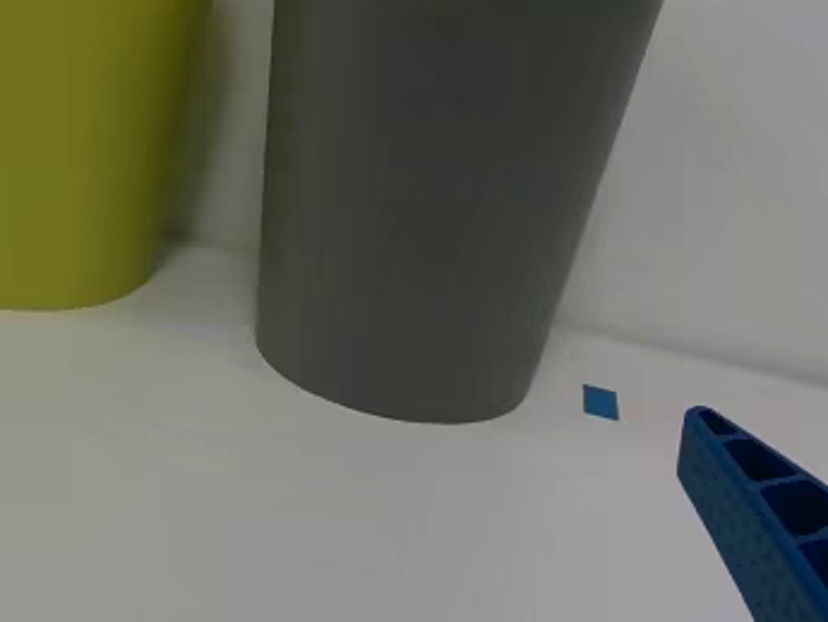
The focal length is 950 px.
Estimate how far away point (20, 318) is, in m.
0.502
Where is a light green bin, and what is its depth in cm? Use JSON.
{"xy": [32, 87], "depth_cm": 46.8}
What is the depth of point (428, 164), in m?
0.422
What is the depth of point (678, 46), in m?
0.573
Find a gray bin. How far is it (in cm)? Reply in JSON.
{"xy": [433, 162], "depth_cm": 42.2}
